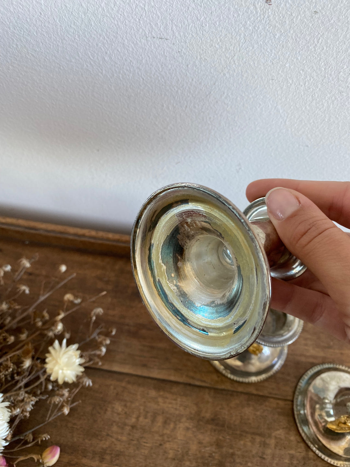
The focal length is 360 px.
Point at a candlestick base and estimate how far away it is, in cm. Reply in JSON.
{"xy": [253, 365], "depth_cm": 37.3}
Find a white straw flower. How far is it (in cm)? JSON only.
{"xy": [64, 362], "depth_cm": 31.6}
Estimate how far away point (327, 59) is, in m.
0.264
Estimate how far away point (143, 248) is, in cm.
29.9
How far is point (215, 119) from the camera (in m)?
0.318
